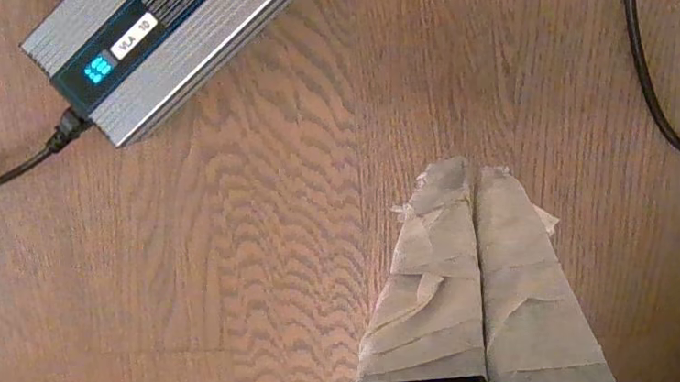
closest between point column 316, row 268 and the grey power brick near column 172, row 2 - the grey power brick near column 172, row 2
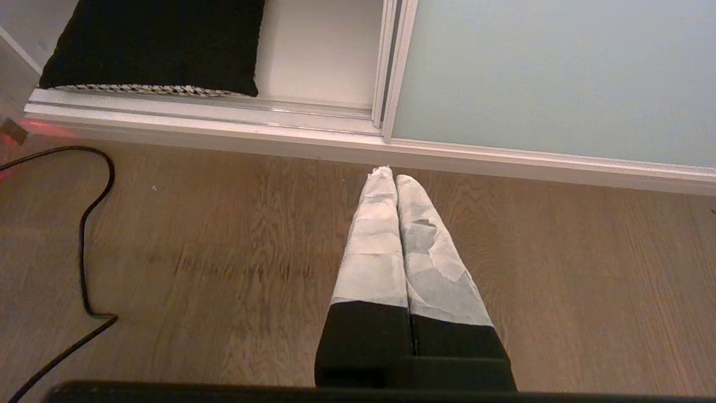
closest between the pale grey-green panel near column 554, row 72 and point column 62, row 298 - the pale grey-green panel near column 554, row 72
